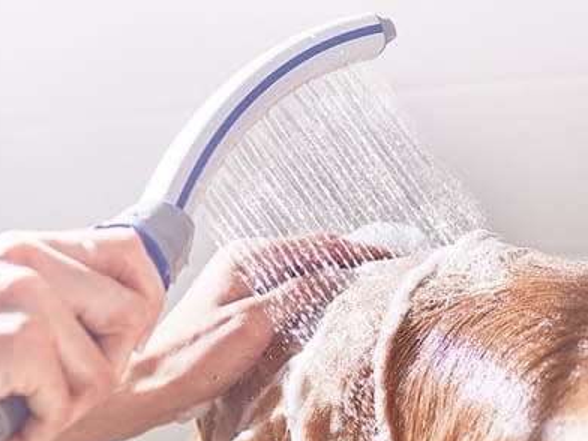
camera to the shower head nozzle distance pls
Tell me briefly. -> 710 mm.
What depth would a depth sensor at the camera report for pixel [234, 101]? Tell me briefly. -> Close to 704 mm.
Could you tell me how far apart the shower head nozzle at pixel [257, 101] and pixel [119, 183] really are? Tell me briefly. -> approx 338 mm
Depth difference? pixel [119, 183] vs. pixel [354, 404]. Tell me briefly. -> by 323 mm
